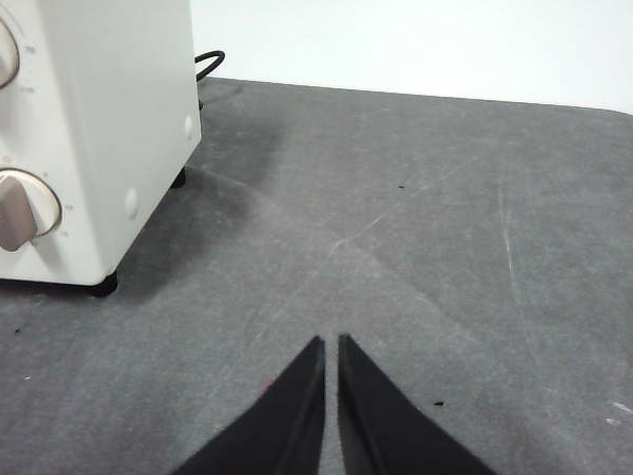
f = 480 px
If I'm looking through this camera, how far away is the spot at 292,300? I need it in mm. Roughly 307 mm.
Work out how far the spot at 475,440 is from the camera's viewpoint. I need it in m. Roughly 0.231 m.
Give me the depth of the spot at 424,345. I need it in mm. Roughly 280 mm.
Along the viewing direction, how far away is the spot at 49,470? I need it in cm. Roughly 20.9 cm.
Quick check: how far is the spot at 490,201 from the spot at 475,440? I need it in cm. Roughly 25.2 cm.
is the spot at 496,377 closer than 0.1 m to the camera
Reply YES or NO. NO.
